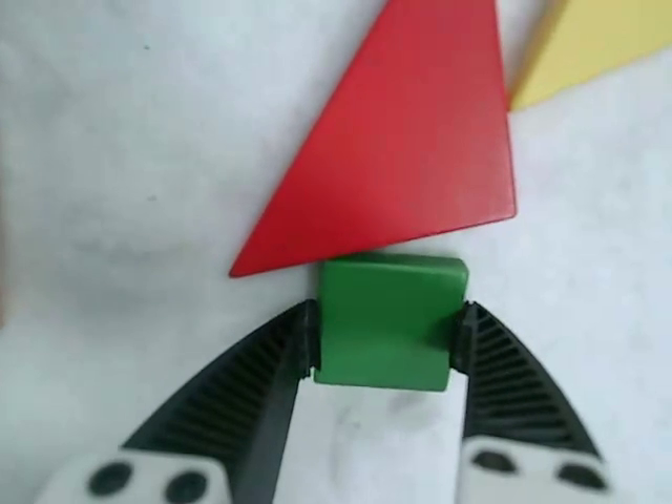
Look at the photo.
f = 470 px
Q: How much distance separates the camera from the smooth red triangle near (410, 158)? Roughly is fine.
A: 103 mm.
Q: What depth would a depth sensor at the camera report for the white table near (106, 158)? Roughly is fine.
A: 110 mm.
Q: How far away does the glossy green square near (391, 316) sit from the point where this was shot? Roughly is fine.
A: 117 mm.
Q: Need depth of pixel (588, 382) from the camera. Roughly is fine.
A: 132 mm.
